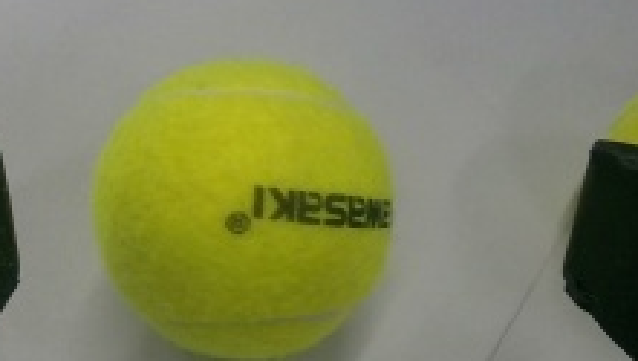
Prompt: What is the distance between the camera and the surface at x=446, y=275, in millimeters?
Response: 182 mm

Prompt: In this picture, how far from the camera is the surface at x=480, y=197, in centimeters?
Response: 19.9 cm

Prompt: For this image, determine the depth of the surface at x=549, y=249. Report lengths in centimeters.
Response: 19.5 cm

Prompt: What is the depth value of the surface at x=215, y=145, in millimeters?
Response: 113 mm

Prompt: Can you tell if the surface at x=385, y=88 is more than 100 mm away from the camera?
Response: Yes

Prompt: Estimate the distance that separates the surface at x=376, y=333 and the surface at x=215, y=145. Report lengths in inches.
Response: 3.2 in

